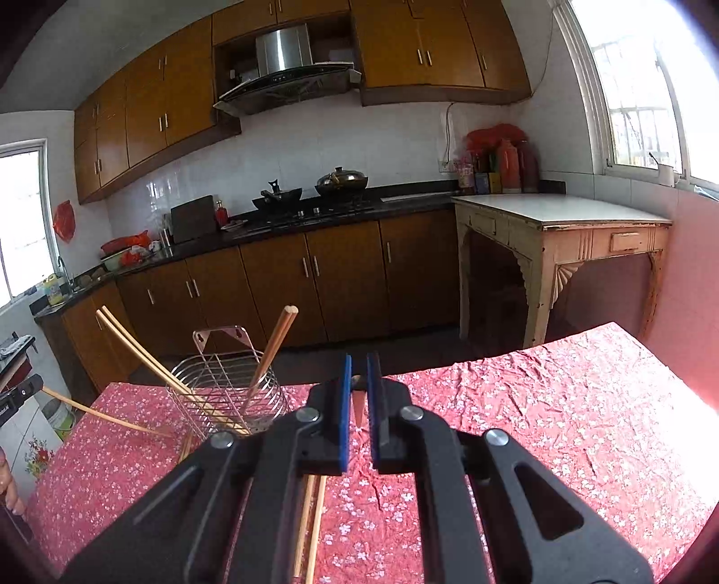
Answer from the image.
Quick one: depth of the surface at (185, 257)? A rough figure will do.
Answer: 139 centimeters from the camera.
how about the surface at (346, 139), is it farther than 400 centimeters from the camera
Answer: Nope.
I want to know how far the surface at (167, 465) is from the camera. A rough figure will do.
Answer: I'd estimate 28 centimeters.
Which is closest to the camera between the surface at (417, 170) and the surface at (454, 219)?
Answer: The surface at (454, 219) is the nearer one.
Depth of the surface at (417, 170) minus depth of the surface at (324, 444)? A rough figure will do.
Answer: My estimate is 170 centimeters.
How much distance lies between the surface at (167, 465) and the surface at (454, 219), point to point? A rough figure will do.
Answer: The distance is about 148 centimeters.
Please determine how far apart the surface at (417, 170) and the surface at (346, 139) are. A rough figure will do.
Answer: Estimated: 54 centimeters.
